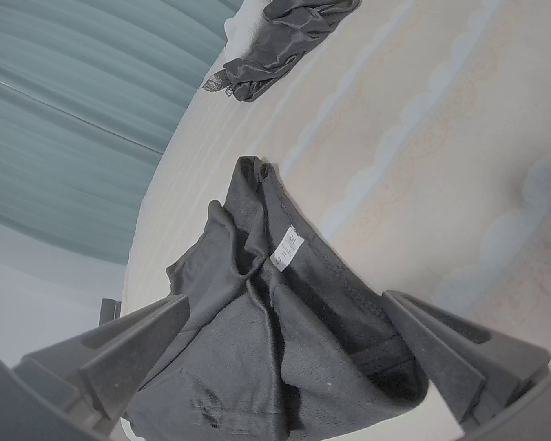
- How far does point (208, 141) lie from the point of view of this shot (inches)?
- 16 in
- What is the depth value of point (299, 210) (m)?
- 0.16 m
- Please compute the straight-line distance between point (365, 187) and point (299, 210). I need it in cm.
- 5 cm
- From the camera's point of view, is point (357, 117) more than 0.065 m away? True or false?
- True
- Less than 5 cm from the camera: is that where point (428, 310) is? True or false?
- False
